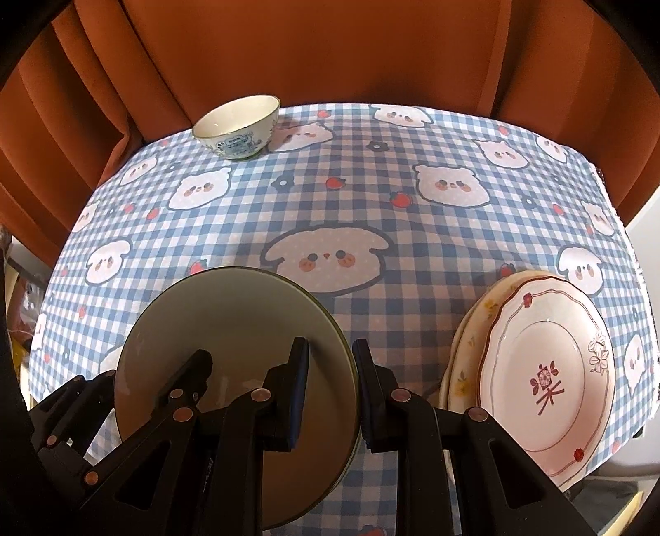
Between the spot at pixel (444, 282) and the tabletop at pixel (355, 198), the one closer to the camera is the spot at pixel (444, 282).
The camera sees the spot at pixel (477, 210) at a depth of 258 millimetres.
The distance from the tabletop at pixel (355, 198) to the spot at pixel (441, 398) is 219 millimetres.
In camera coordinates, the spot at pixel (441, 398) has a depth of 144 millimetres.
